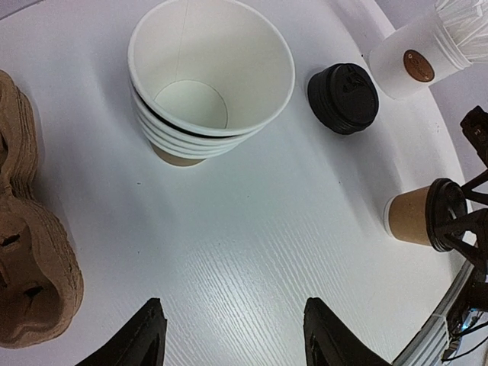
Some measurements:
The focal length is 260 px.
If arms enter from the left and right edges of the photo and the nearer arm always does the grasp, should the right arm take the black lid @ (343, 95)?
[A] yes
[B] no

A

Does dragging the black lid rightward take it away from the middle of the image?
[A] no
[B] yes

B

